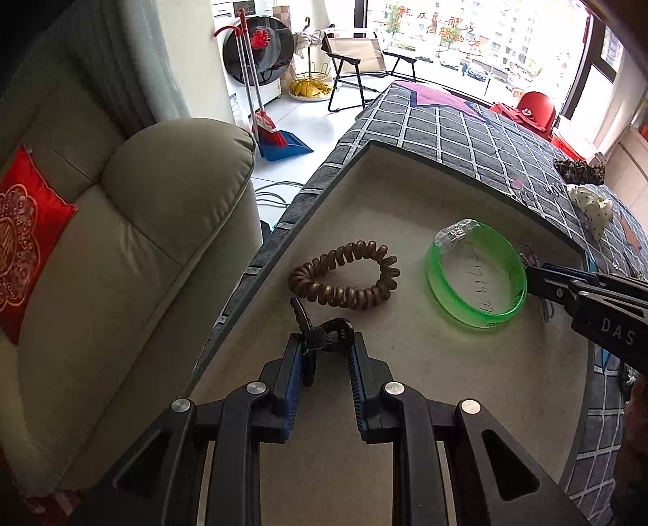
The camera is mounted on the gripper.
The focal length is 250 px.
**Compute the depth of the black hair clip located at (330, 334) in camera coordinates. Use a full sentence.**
From the viewpoint of this photo, the black hair clip located at (330, 334) is 12.3 cm away.

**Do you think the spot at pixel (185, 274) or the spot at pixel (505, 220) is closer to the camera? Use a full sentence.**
Of the spot at pixel (185, 274) and the spot at pixel (505, 220), the shallower in depth is the spot at pixel (505, 220).

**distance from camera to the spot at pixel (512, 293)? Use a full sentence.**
From the look of it, the spot at pixel (512, 293) is 13.9 cm from the camera.

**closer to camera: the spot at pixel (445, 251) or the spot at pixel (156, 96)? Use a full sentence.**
Comparing the spot at pixel (445, 251) with the spot at pixel (156, 96), the nearer to the camera is the spot at pixel (445, 251).

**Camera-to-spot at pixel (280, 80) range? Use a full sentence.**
The spot at pixel (280, 80) lies at roughly 143.0 cm from the camera.

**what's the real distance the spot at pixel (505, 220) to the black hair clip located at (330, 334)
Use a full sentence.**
The segment joining the spot at pixel (505, 220) and the black hair clip located at (330, 334) has a length of 15.7 cm.

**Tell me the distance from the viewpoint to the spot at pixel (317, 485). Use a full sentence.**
The spot at pixel (317, 485) is at a depth of 9.4 cm.

